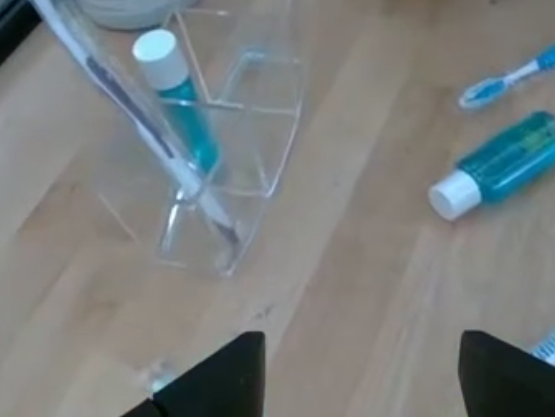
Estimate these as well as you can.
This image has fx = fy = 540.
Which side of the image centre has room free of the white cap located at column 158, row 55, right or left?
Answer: Right
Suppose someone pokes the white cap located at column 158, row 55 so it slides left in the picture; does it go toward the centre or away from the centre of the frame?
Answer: Away from the centre
